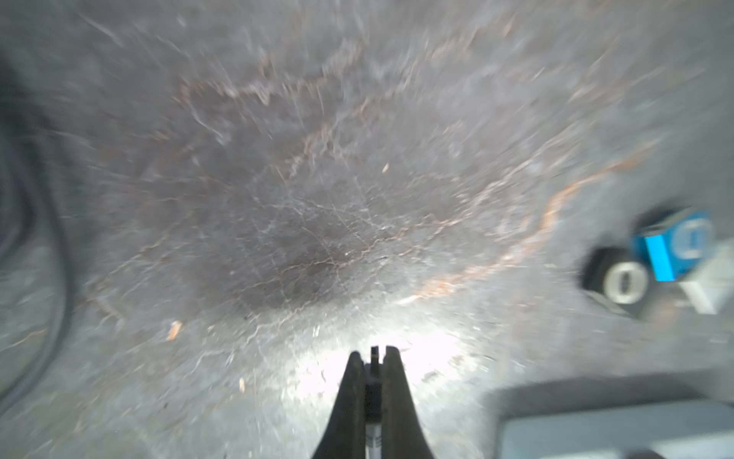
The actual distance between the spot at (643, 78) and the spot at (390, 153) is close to 16.1 cm.
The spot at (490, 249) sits 14.2 cm from the camera.
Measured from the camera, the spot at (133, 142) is 10.7 cm away.
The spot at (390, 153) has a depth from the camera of 12.8 cm.
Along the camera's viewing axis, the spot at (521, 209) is 14.4 cm out.
